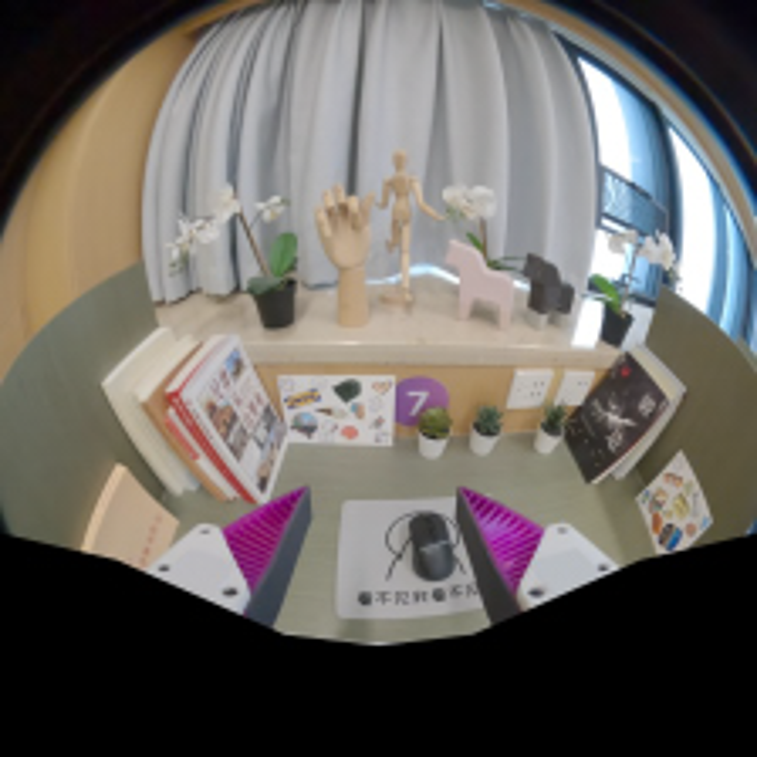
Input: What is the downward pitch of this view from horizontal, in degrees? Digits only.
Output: 35
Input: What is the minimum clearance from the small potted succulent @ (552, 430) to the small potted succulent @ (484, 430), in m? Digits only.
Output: 0.09
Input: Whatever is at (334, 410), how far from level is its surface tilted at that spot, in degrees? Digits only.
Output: 81
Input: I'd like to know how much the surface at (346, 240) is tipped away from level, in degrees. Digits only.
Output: 81
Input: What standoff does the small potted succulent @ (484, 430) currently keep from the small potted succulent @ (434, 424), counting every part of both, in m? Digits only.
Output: 0.04
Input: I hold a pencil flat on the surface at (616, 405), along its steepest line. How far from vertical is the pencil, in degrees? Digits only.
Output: 27
